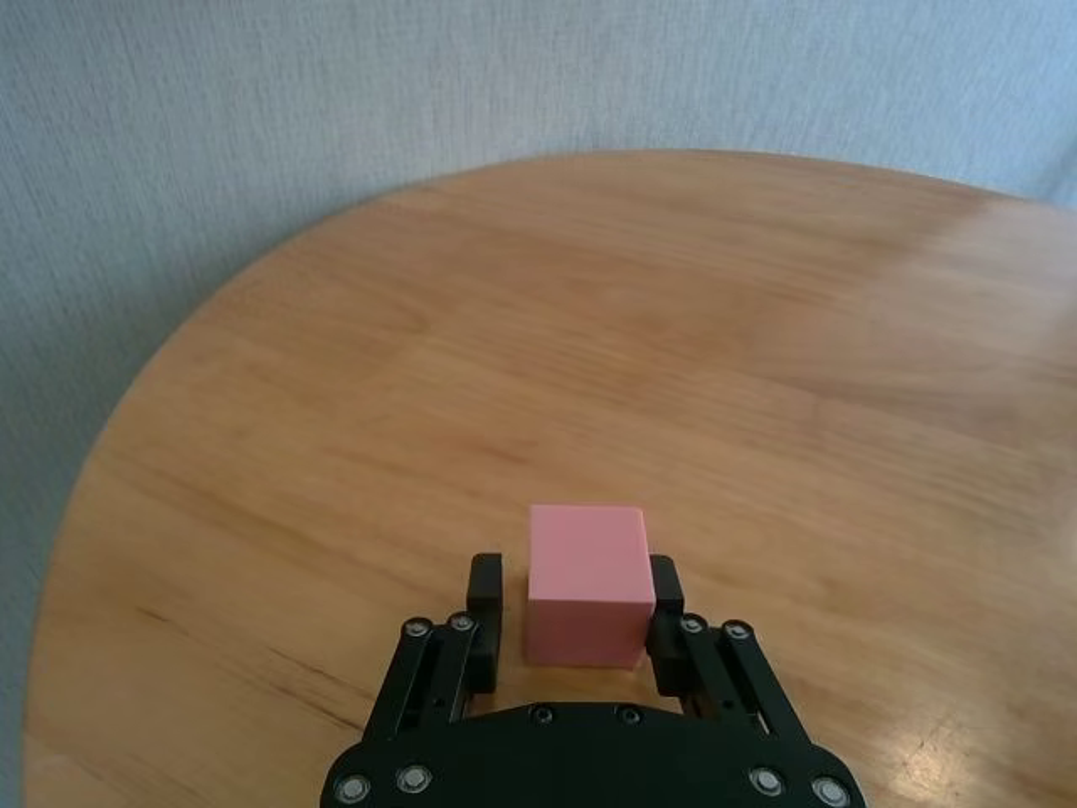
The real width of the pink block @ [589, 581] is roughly 1.1 in.
